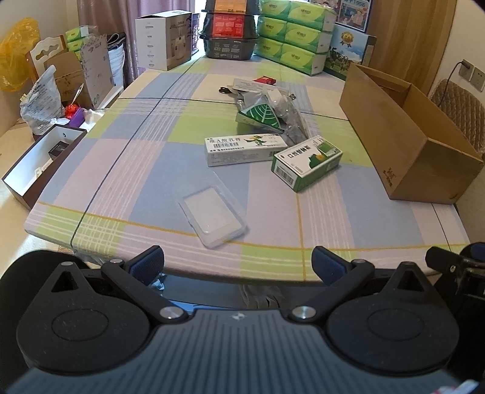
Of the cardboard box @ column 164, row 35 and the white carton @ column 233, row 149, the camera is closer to the white carton.
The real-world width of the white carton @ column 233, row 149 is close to 45mm.
